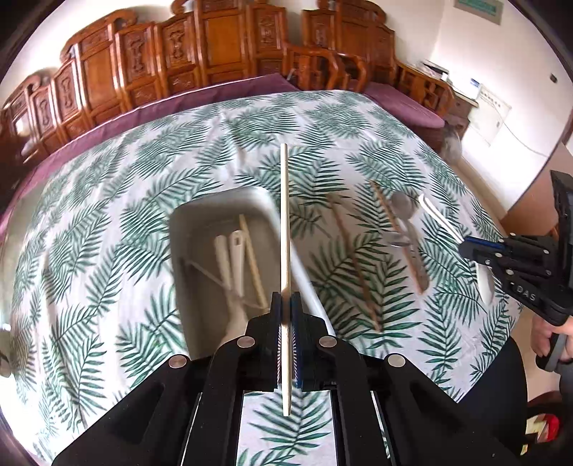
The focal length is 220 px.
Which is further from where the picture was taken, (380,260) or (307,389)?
(380,260)

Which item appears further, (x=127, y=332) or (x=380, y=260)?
(x=380, y=260)

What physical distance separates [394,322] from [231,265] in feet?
0.675

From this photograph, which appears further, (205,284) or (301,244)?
(301,244)

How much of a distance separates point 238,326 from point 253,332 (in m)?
0.135

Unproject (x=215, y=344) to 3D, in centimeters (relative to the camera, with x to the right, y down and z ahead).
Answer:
(-7.4, 10.5, 20.6)

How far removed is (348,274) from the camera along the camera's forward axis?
0.261 metres

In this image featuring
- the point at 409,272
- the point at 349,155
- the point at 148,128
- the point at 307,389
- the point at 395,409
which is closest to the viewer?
the point at 395,409

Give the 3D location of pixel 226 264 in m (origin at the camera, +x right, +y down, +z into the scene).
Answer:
(-0.069, 0.024, 0.247)

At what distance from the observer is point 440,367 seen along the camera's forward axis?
195mm

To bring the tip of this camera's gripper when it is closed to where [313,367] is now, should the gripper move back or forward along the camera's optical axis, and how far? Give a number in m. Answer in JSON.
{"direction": "back", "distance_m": 0.057}

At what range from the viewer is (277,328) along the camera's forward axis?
0.093 meters

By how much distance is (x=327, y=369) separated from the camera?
7.3 cm

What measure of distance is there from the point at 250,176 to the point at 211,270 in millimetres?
171

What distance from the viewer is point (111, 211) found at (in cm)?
29.4

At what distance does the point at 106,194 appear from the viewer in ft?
1.034

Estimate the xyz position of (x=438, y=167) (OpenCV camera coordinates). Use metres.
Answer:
(0.369, -0.185, 0.418)

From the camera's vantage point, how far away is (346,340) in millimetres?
218

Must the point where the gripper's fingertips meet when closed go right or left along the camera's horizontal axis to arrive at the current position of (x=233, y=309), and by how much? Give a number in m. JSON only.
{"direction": "left", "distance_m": 0.055}

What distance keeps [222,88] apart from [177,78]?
0.285 metres

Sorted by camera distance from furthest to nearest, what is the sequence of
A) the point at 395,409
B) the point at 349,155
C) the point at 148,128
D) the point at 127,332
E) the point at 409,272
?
the point at 148,128 → the point at 349,155 → the point at 409,272 → the point at 127,332 → the point at 395,409

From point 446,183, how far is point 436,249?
21.2 centimetres

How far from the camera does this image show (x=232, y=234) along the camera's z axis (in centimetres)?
26.2

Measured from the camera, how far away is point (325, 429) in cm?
16.4

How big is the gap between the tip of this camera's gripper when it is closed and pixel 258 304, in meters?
0.109

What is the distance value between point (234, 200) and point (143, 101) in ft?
3.785

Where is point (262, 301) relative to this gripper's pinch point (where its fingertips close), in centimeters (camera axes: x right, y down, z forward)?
(-2.5, 2.7, 10.1)
